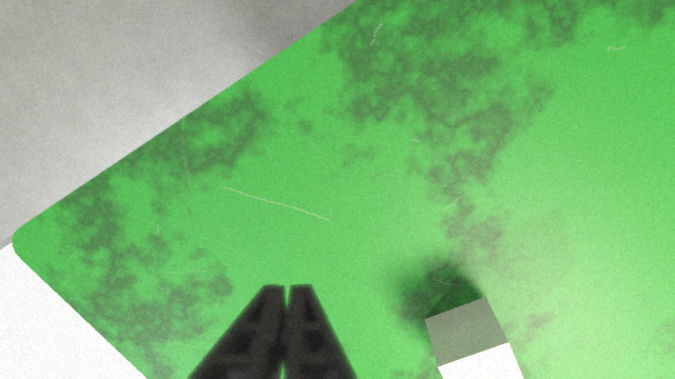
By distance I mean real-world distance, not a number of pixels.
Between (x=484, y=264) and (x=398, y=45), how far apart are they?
121mm

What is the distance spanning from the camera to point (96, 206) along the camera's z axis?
224 mm

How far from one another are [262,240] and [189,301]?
5.6 centimetres

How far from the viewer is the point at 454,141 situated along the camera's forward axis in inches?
8.35

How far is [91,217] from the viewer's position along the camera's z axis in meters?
0.226

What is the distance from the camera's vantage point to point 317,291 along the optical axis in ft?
0.802

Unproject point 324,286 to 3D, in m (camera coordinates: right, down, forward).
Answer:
(-0.007, 0.052, 0.243)

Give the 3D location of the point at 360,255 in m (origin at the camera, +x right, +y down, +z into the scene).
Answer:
(0.012, 0.034, 0.236)

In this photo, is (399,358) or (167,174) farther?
(399,358)

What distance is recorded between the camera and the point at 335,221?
0.748ft

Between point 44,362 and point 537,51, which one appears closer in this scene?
point 537,51

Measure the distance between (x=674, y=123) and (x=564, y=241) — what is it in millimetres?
72

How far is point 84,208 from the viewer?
224mm

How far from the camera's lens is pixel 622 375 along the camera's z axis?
269 millimetres

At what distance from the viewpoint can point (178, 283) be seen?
24.2 cm

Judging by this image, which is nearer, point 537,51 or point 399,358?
point 537,51

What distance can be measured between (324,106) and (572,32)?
0.110m
